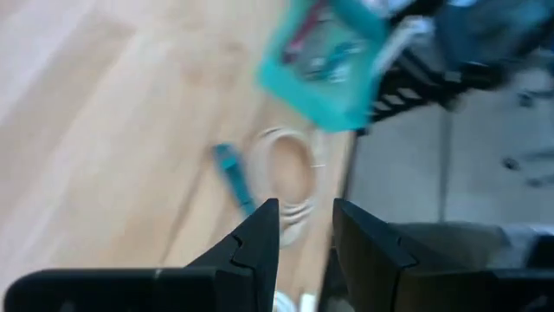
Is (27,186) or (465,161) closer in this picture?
(27,186)

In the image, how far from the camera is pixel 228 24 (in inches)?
16.52

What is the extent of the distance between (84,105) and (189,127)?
112 millimetres

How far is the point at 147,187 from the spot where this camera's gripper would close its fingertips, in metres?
0.260

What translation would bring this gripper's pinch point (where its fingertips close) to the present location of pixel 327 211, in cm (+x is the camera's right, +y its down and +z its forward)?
(6.7, 6.4, 33.4)

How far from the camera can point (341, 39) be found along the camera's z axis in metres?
0.542

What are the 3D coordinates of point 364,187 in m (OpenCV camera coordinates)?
(0.507, 0.170, 1.658)

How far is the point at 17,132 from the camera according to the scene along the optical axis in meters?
0.265

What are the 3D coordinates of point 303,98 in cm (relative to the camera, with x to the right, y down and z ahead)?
(3.7, -9.2, 42.7)

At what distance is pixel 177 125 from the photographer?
0.348 m

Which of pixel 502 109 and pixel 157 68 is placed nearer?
pixel 157 68

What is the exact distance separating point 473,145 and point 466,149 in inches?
6.47

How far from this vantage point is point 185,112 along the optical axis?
1.170 feet

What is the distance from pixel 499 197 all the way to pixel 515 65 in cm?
250.8

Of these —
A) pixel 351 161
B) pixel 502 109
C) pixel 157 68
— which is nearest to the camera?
pixel 157 68

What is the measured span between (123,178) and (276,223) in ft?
0.905

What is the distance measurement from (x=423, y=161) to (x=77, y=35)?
7.072 feet

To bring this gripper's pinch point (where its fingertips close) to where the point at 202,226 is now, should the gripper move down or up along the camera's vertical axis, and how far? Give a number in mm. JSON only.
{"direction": "down", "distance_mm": 63}

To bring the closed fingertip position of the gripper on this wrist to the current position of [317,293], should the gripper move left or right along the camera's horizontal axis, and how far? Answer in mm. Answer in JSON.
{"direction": "right", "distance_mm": 45}

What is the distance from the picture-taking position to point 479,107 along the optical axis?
2711 millimetres

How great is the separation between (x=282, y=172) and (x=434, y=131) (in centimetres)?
217.7

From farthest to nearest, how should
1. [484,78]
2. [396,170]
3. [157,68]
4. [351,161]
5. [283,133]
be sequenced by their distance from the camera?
[396,170] > [484,78] > [351,161] > [283,133] > [157,68]

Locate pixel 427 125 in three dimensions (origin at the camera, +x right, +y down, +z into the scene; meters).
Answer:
(1.153, -0.261, 2.171)

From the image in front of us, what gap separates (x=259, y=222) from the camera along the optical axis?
8.3 centimetres

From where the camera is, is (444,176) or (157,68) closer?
(157,68)

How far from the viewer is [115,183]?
0.299m

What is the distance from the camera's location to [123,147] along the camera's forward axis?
1.020ft
